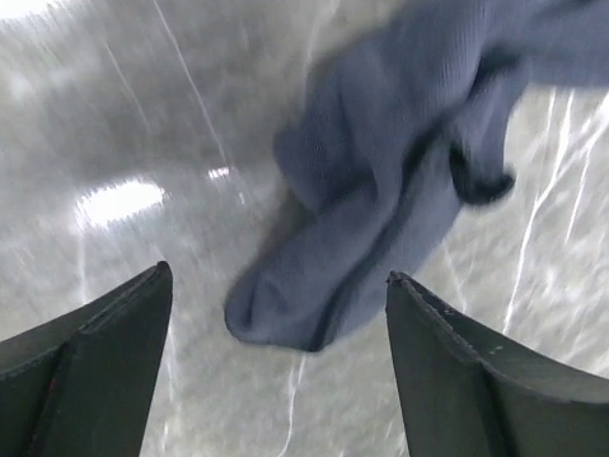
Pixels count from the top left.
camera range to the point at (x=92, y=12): 6.8 inches
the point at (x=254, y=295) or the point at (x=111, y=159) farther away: The point at (x=254, y=295)
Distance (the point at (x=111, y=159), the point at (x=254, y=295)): 3.3 inches
